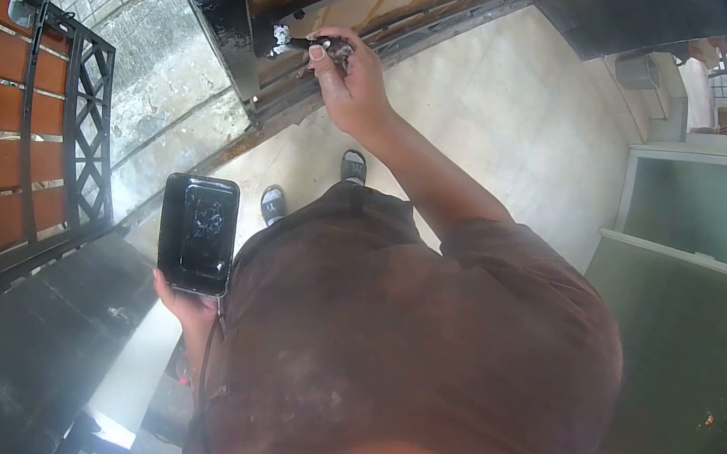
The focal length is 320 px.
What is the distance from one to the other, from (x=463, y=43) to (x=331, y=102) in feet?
5.393

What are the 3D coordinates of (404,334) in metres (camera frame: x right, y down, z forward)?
(0.030, 0.075, 0.215)

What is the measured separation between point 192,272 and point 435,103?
4.850ft

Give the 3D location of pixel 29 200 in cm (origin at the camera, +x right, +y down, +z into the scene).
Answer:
(-96.3, -5.2, 55.6)

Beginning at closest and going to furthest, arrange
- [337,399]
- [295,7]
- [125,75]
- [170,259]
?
1. [337,399]
2. [295,7]
3. [170,259]
4. [125,75]

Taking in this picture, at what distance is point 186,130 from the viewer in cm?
129.3

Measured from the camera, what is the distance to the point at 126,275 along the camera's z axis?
101.7 centimetres

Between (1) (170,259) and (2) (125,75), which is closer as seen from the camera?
(1) (170,259)

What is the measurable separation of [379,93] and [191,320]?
1.366 feet

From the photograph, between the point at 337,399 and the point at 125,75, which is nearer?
the point at 337,399

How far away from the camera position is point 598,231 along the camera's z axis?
2106 millimetres

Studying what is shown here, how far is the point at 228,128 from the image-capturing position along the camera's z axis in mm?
1330

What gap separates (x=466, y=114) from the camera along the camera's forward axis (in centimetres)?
164.1

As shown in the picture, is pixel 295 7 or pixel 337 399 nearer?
pixel 337 399

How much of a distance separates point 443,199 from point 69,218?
1.271 m

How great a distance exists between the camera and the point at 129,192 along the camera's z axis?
1.258m

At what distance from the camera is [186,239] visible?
0.448 metres

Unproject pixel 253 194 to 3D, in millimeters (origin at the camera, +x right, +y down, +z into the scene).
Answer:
(-494, -143, 1394)

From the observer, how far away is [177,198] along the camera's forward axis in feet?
1.377

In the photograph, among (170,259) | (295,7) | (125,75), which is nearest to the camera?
(295,7)

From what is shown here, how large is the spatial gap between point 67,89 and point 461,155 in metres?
1.866

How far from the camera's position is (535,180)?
186.8 centimetres

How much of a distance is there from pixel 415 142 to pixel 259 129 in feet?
4.093
